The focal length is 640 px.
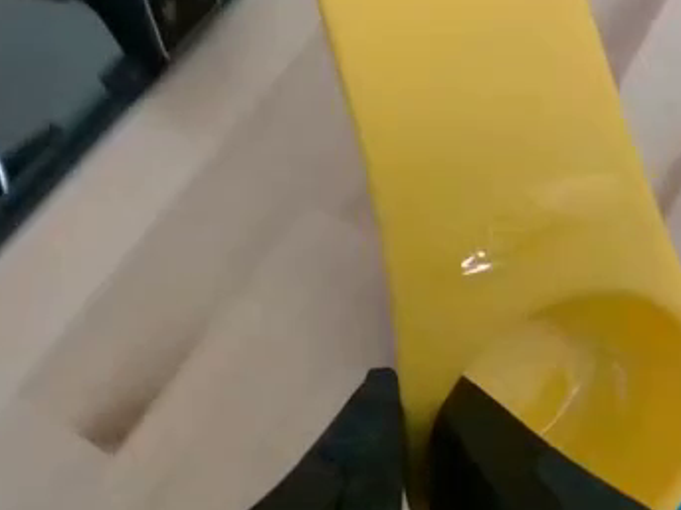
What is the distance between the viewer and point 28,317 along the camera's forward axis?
0.838 feet

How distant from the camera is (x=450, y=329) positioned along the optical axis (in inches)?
3.94

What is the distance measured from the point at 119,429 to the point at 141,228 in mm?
86

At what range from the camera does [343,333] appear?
0.850 feet

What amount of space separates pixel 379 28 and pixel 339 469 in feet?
0.239

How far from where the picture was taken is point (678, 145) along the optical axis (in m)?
0.307

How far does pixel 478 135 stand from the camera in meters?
0.108

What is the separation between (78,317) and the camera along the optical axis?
0.256 metres

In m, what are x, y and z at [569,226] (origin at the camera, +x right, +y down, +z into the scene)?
(0.039, -0.005, 0.109)

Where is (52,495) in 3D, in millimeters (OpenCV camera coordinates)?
(-105, 88, 227)

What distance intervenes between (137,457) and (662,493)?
18.4cm

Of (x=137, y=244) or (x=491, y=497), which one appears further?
(x=137, y=244)

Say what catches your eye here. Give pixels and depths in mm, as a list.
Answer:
- handle [464,103]: 109 mm

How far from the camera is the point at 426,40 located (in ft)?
0.359

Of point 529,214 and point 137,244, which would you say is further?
point 137,244

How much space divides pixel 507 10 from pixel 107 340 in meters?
0.200

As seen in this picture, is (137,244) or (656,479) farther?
(137,244)

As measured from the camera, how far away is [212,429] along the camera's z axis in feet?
0.788
